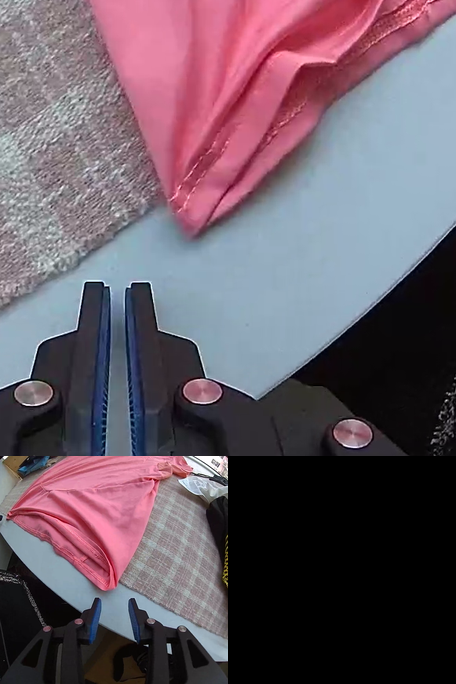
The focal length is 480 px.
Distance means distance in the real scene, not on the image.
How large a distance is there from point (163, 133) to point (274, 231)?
49 millimetres

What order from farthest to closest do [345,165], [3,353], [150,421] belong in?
[345,165]
[3,353]
[150,421]

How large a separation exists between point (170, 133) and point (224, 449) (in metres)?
0.089

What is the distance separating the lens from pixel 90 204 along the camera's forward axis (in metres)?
0.141

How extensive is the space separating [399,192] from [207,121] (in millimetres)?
81

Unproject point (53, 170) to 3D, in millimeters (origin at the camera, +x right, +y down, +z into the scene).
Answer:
(-53, -17, 139)

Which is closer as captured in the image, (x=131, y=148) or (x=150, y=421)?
(x=150, y=421)

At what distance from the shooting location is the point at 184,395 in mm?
79

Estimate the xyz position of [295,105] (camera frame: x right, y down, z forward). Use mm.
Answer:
(22, -37, 146)

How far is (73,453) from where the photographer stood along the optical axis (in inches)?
2.64

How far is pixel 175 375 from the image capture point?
0.089 m

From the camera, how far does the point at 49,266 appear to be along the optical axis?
0.138 metres

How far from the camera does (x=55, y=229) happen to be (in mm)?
138

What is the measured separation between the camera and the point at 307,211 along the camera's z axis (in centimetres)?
16.0

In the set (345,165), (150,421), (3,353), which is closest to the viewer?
(150,421)

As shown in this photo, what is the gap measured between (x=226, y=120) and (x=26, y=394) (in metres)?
0.093

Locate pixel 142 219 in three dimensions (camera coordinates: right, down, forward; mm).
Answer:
(-26, -3, 144)

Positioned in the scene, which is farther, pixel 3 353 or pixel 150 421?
pixel 3 353

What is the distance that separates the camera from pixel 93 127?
142 mm

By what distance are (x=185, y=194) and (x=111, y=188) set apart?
2.4 cm

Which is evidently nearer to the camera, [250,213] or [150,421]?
[150,421]

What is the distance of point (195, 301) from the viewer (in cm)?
14.8
